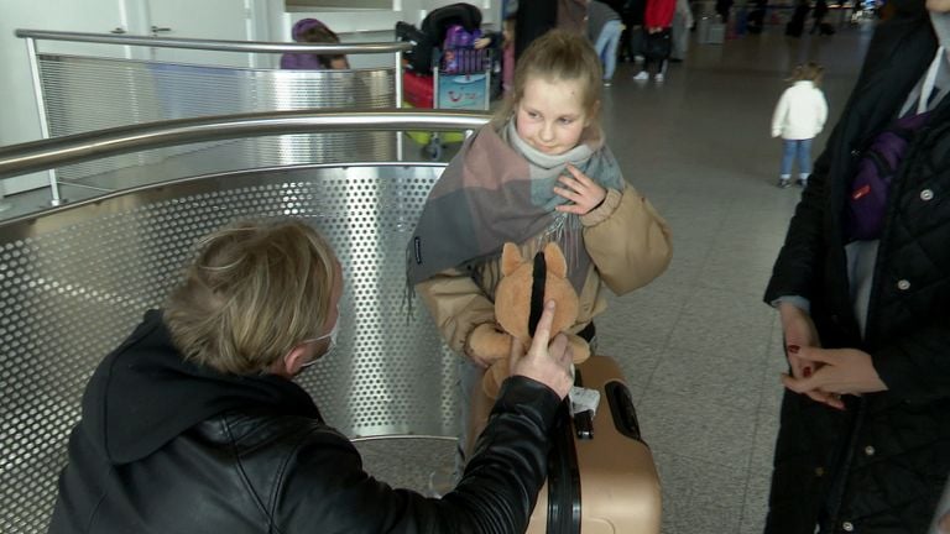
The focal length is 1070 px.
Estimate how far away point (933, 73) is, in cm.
182.3
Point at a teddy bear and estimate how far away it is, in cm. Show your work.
Pixel: (526, 310)
Opposite edges: (484, 392), (559, 247)
Size in pixels = √((559 - 484)² + (392 - 247)²) = 163 px
Actual size ≈ 28.0 cm
Distance from the camera = focal length · actual size / size in pixels = 1070 · 28.0 / 163 = 183.8 cm
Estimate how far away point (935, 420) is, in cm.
184.3
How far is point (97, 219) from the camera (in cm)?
207.9
